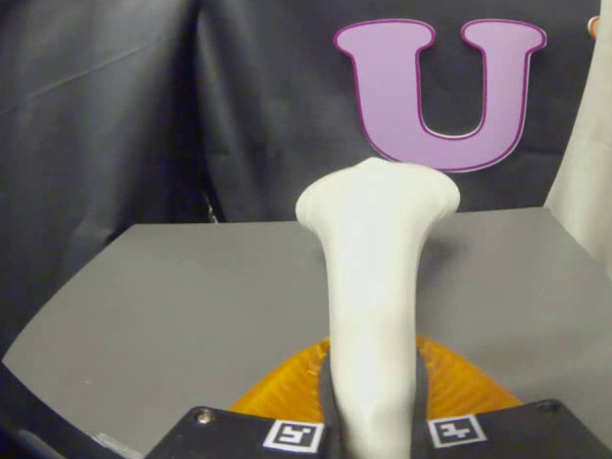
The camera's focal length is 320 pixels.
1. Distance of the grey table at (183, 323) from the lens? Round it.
Approximately 9in
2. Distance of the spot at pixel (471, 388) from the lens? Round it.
Approximately 3in
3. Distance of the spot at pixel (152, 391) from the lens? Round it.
Approximately 6in
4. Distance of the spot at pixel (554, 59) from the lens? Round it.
Approximately 12in
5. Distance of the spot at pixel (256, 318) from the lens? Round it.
Approximately 9in
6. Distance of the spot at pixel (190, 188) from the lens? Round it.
Approximately 18in
